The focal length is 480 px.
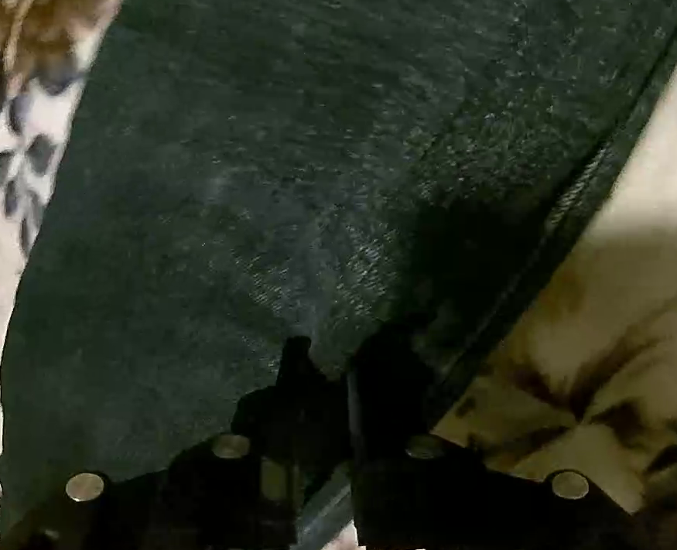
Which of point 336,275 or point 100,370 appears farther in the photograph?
point 100,370

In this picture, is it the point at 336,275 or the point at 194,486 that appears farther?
the point at 336,275

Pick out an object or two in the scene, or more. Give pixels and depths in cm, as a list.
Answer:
- dark green pants (391, 30): 8.3 cm

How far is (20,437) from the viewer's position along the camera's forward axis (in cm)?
19.8

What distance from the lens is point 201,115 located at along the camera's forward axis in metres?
0.104

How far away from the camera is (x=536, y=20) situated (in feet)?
0.240

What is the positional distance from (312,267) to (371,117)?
3.5 centimetres

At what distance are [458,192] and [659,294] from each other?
4.7 cm

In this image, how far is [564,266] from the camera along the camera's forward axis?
0.085 meters

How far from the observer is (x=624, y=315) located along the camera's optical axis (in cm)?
8.4

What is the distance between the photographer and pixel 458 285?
0.093 metres

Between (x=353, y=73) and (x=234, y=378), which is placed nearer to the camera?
(x=353, y=73)

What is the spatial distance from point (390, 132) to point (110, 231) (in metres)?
0.085

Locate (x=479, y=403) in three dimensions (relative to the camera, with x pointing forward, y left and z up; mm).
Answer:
(99, -31, -29)

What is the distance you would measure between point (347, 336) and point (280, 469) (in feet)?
0.121

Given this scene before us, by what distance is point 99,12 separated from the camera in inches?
4.60

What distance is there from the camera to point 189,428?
13.3 centimetres

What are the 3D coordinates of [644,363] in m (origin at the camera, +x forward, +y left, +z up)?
(0.084, -0.064, -0.020)
